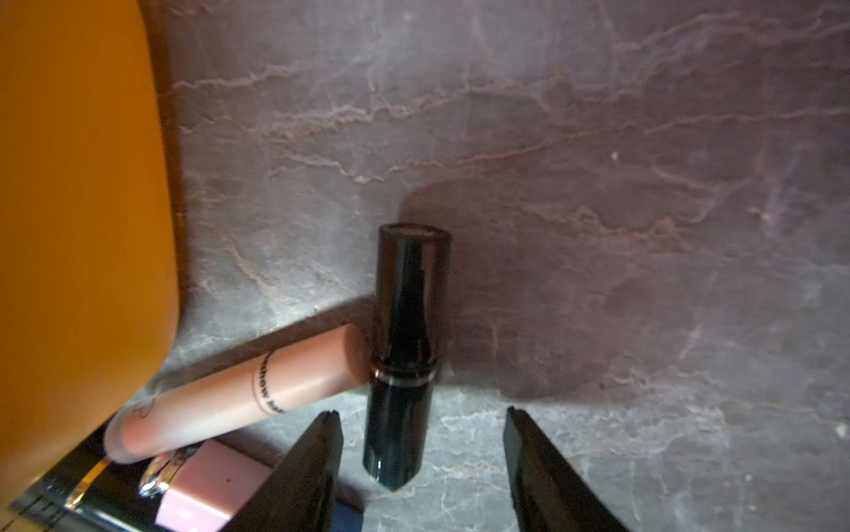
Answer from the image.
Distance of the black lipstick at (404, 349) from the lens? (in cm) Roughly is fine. 8cm
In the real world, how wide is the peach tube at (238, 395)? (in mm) 18mm
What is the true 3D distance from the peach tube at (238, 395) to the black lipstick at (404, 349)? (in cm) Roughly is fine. 6cm
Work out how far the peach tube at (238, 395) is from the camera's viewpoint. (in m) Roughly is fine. 0.09m
